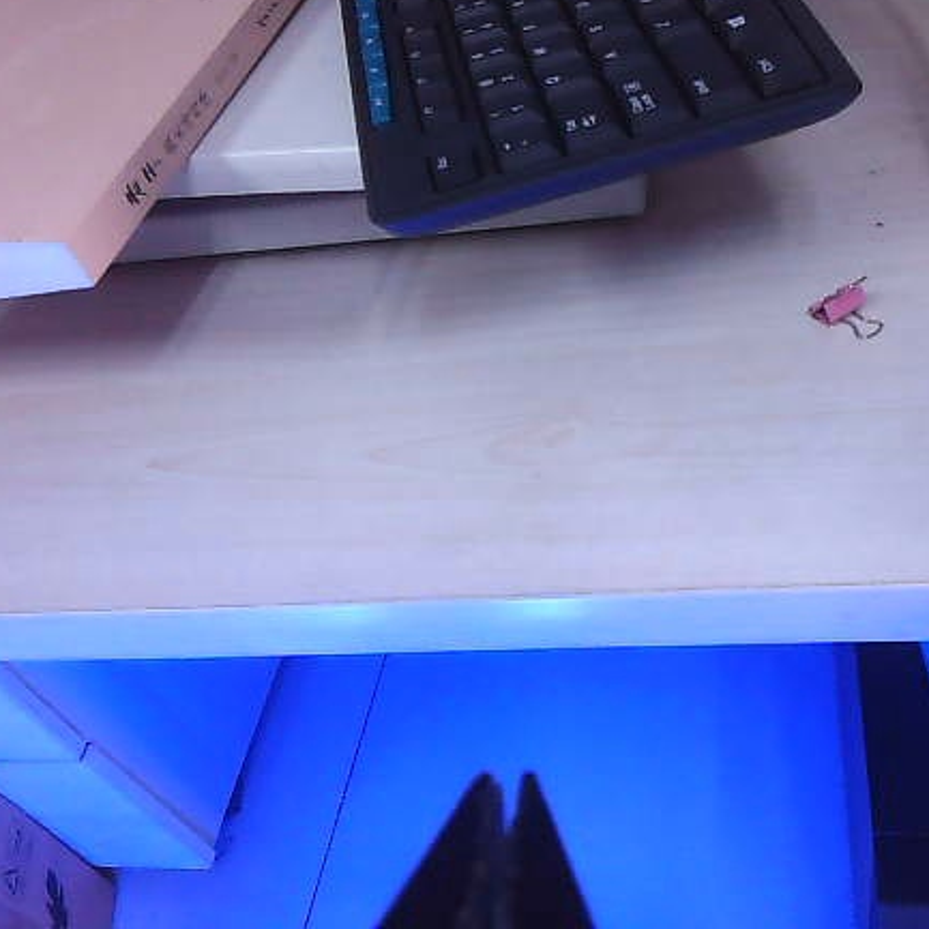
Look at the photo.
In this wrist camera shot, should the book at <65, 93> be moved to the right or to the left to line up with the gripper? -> right
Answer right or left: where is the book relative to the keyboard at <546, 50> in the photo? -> left
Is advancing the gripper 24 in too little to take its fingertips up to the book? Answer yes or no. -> no
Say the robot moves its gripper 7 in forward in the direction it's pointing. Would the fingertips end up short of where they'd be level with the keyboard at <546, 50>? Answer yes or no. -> yes
